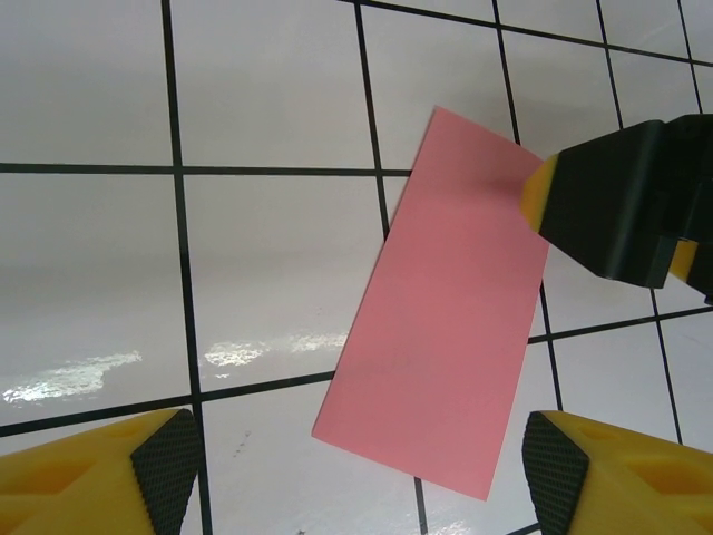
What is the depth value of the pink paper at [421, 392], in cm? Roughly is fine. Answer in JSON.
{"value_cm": 23}
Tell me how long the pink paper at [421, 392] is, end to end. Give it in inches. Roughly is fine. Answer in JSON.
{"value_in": 8}
